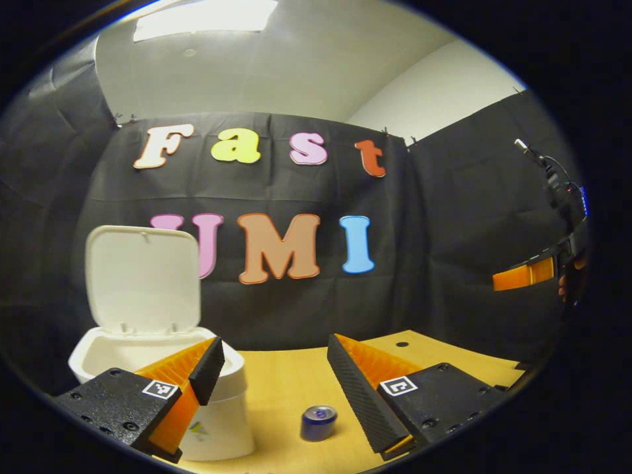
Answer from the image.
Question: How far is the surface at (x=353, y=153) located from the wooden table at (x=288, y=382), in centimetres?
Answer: Close to 115 cm.

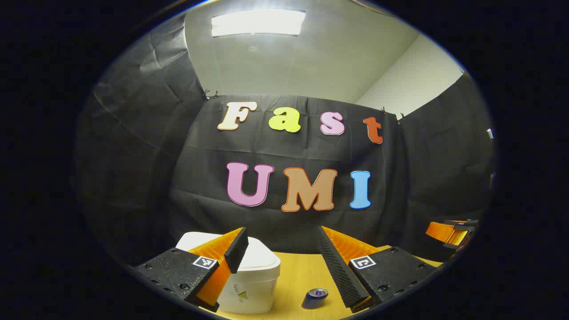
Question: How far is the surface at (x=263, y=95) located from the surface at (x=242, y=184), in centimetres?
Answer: Close to 87 cm.

